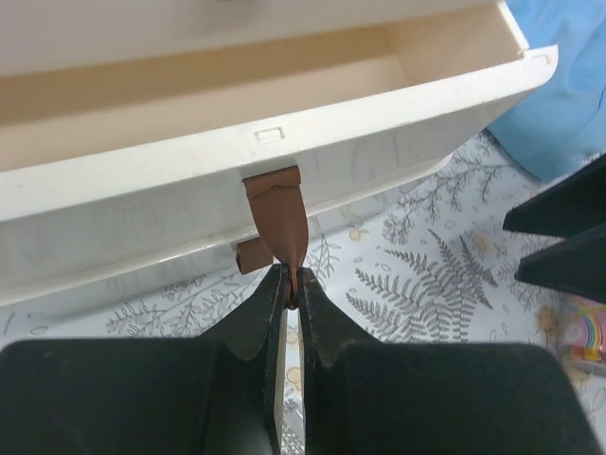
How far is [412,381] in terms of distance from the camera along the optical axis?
0.104 ft

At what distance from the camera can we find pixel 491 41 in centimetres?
16.7

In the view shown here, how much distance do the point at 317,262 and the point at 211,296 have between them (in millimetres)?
78

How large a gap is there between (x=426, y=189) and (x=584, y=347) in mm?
157

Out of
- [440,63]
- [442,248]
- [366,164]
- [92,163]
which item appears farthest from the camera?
[442,248]

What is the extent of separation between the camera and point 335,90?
216mm

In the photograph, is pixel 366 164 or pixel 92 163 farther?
pixel 366 164

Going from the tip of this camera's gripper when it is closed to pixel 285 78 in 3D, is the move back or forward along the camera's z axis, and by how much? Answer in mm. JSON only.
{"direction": "forward", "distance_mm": 62}

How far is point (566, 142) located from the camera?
11.77 inches

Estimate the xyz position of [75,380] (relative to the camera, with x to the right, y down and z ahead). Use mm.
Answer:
(-19, 13, 32)

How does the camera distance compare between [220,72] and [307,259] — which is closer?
[220,72]

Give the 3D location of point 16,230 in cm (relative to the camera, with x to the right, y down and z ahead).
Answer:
(-7.8, 0.0, 10.2)

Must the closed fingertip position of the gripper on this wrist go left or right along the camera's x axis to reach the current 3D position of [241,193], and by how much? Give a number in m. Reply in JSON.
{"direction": "left", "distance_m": 0.018}

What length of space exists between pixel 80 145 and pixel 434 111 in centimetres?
16.9

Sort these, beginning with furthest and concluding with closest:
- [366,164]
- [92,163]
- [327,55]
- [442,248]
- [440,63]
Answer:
[442,248] > [327,55] > [440,63] > [366,164] > [92,163]

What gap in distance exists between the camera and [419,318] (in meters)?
0.273

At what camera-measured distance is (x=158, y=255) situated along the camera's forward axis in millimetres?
164

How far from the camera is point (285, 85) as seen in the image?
21.0cm

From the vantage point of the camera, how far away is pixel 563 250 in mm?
175

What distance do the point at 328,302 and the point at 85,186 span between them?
0.074 metres

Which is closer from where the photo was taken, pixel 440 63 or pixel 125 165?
pixel 125 165

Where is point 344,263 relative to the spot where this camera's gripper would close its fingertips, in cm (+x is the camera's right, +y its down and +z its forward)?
(3.7, 0.6, 12.2)

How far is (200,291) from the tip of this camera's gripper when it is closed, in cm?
11.6

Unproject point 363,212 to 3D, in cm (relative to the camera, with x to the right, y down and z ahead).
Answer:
(4.7, -1.3, 26.0)

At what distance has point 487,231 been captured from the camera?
306mm

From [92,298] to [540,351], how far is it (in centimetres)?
21.8

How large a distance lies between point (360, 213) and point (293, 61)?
4.25 inches
